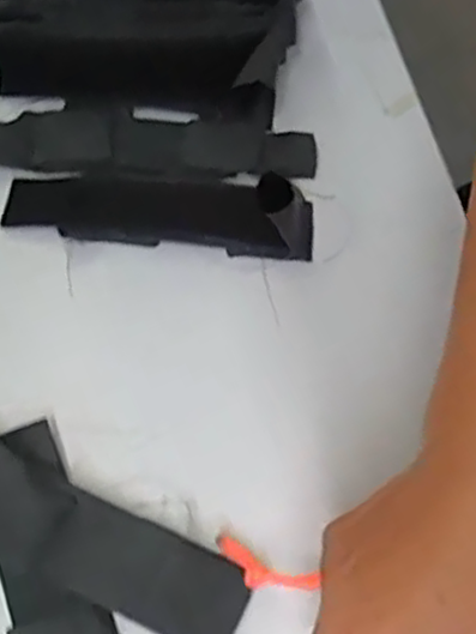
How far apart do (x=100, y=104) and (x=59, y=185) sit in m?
0.07

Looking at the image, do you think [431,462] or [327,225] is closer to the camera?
[431,462]

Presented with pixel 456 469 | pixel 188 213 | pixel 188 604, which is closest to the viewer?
pixel 456 469

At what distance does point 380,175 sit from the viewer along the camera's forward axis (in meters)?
0.56

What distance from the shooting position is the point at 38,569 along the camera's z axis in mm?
415

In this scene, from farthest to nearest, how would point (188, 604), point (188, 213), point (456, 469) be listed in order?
point (188, 213) > point (188, 604) > point (456, 469)

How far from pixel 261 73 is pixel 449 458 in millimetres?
311

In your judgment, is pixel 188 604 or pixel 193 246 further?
pixel 193 246

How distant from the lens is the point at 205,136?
0.56 metres

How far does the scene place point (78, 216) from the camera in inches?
20.92

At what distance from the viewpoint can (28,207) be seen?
54.3cm

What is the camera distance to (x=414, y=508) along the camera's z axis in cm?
31.4

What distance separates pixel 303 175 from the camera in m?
0.55

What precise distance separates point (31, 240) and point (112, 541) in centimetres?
21.1

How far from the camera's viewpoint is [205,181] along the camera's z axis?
53.5 cm

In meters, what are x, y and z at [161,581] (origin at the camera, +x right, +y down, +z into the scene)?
(-0.038, 0.129, 0.424)

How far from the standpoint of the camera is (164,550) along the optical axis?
429 mm

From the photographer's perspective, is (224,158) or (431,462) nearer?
(431,462)

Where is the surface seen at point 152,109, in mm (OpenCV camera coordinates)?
(-59, -145, 570)

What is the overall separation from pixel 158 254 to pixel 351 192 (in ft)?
0.44

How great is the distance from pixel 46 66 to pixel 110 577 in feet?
1.12

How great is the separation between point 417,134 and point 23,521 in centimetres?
35.5

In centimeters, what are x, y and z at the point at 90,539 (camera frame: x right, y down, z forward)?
(-7.3, 11.0, 42.4)
